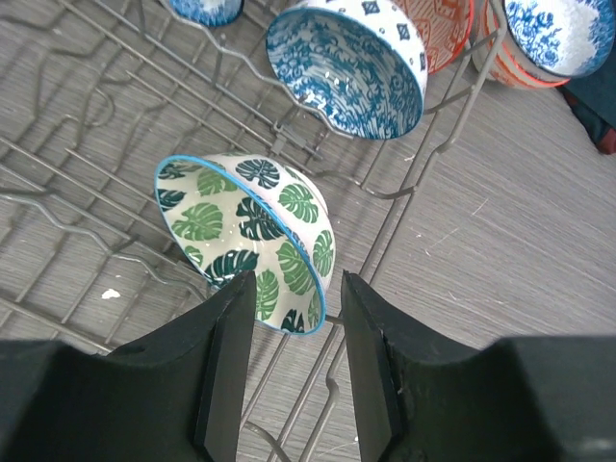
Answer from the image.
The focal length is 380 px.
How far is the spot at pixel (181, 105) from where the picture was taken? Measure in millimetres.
278mm.

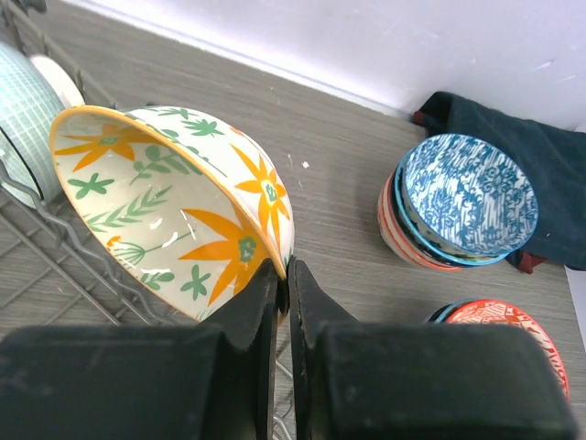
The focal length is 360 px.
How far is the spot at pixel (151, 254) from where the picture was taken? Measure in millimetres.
194mm.

